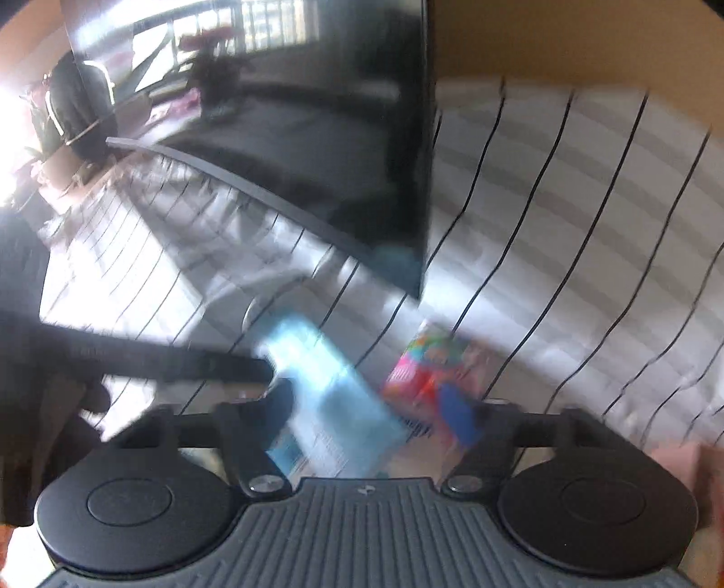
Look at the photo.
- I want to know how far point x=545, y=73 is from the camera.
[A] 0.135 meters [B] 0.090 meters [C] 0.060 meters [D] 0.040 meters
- A
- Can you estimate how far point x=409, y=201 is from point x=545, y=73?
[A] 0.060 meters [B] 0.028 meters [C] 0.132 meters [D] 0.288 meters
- C
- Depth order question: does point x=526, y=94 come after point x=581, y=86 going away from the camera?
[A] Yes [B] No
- A
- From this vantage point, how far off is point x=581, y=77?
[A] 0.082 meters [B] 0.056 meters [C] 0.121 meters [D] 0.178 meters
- C
